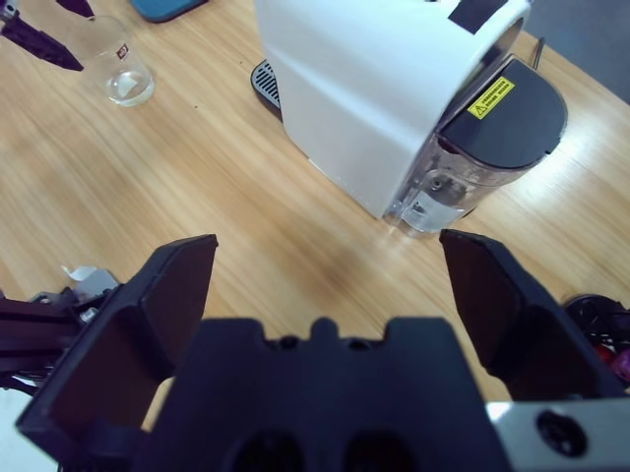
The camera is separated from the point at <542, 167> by 396 mm.
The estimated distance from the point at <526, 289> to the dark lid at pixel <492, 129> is 177 mm.
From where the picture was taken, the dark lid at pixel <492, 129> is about 207 mm away.
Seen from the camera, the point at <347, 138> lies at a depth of 281 mm.
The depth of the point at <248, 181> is 381 mm.
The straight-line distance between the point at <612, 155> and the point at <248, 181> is 514 mm.
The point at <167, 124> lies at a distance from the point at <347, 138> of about 276 mm.
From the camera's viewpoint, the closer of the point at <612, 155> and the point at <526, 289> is the point at <526, 289>.
